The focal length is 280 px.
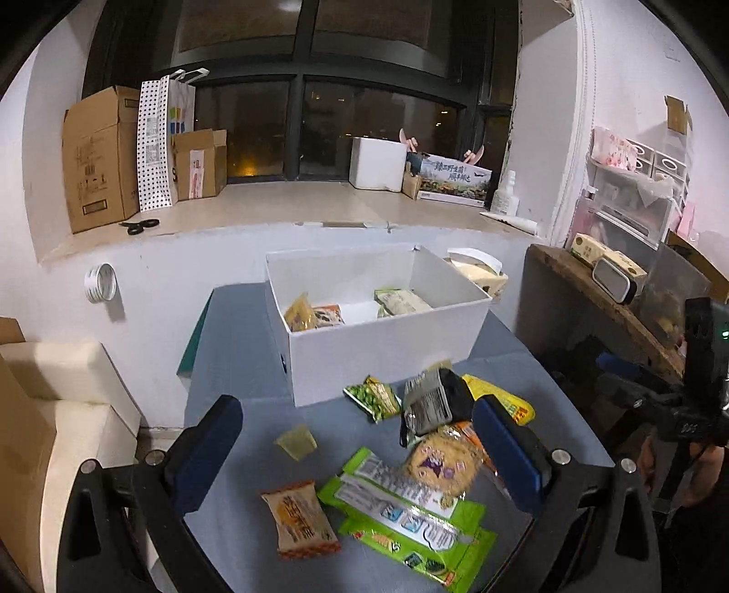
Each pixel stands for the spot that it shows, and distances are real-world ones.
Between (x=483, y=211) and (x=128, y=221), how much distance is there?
3.518 ft

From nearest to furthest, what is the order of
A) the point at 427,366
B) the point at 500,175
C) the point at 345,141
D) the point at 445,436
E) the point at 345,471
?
the point at 345,471 < the point at 445,436 < the point at 427,366 < the point at 500,175 < the point at 345,141

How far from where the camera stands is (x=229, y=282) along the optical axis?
0.542 meters

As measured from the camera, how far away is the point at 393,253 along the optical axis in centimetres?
50.0

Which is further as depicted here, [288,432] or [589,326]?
[589,326]

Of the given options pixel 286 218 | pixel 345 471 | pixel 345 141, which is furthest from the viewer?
pixel 345 141

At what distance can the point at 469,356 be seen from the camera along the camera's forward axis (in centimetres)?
43.9

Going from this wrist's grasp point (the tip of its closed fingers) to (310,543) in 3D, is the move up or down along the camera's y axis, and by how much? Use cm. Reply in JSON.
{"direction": "down", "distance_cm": 17.0}

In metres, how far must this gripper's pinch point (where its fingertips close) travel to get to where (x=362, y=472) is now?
0.165

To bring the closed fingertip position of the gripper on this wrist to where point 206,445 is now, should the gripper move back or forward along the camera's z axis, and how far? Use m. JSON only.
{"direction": "back", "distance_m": 0.056}

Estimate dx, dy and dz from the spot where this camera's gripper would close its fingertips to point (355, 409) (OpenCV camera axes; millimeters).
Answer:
(-5, 83, 208)

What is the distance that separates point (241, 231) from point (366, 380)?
0.370 meters

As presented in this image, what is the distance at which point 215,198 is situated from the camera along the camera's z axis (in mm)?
675

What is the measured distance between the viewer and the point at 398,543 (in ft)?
0.623

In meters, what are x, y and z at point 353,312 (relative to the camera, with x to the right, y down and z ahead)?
(-0.011, -0.005, 0.501)

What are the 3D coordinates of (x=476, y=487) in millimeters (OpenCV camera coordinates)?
(133, 195, 255)

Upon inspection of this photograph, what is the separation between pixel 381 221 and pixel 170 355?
614mm

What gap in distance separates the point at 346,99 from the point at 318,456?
109.1 centimetres

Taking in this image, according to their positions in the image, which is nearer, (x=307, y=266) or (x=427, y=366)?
(x=427, y=366)

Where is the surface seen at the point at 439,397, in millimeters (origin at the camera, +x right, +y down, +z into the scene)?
(84, 85, 277)

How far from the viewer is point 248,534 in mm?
191

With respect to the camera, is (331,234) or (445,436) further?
(331,234)

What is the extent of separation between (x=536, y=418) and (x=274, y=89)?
117.9 centimetres

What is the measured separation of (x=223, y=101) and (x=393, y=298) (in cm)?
93.5

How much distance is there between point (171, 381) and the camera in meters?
0.647

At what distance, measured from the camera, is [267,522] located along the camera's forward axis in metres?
0.207

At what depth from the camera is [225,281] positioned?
537mm
